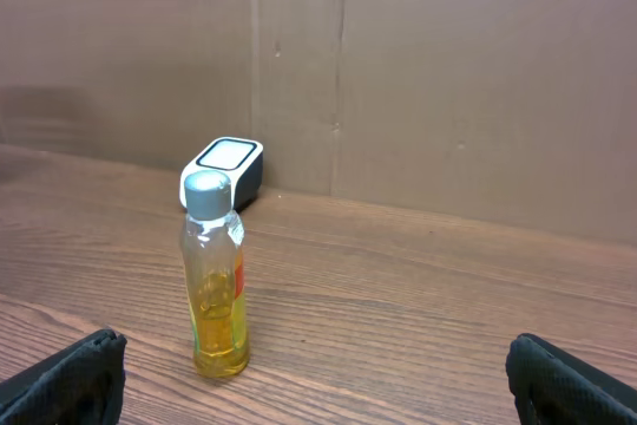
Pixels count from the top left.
What lateral offset do the fingertips have to make up to be aligned with the bottle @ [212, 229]? (Unit: cm)
=> 7.9 to the left
how far forward along the gripper's axis is the silver cap relative to the finger tips
(Unit: cm) Just the number.
=> 16.6
Would the gripper have to move left or right to meet the silver cap?
=> left
Forward distance along the gripper's pointing direction, fingertips to the bottle? (Unit: cm) Just the number.
=> 16.2
